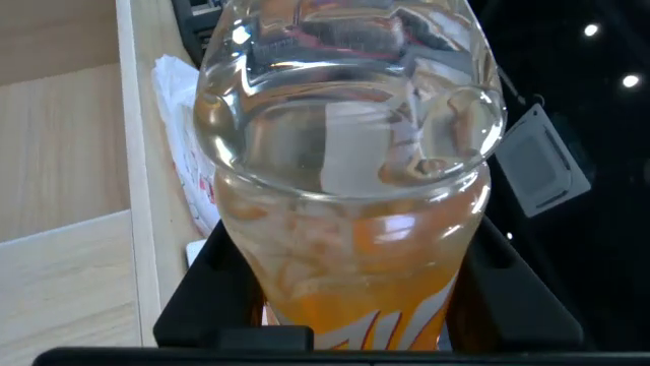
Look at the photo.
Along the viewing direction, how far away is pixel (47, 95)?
98.2 cm
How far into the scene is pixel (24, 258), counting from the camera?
31.2 cm
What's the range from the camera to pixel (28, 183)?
86.3 cm
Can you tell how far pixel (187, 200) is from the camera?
45.1 cm
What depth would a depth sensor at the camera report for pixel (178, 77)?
46.6 cm
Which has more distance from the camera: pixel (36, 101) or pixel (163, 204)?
pixel (36, 101)
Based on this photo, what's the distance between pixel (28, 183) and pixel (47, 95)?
29.0 cm
